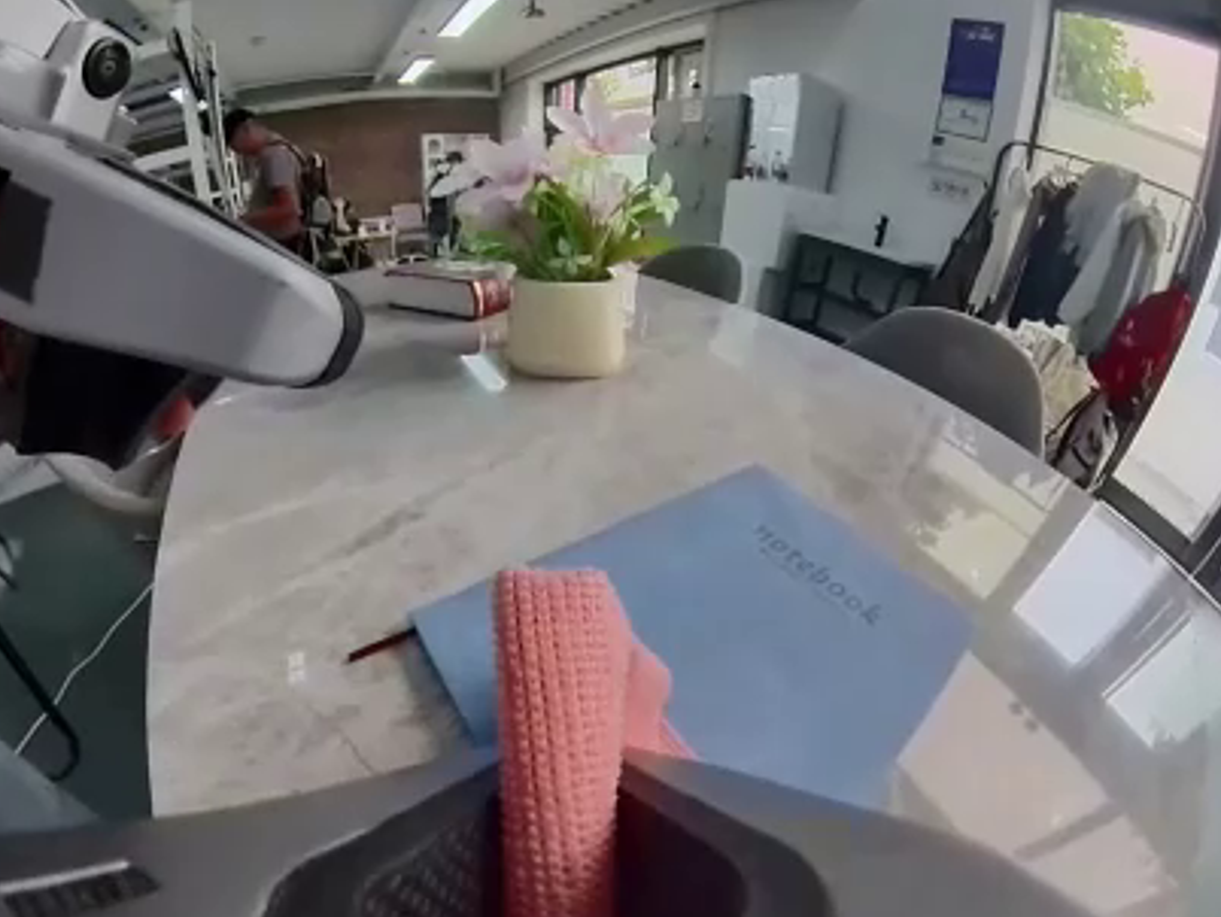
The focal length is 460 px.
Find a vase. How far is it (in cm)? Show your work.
Position in the image: (563, 329)
Edges: (510, 324), (625, 331)
Size in the image = √((625 - 510)² + (331 - 324)²) = 115 px
Real size ≈ 9.6 cm
Distance from the camera = focal length · real size / size in the image = 460 · 9.6 / 115 = 38.4 cm
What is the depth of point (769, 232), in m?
2.396
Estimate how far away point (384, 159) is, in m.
4.140
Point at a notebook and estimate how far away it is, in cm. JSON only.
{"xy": [806, 648], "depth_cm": 16.7}
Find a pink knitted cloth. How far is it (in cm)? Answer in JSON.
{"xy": [581, 696], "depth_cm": 7.6}
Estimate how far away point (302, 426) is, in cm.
30.6
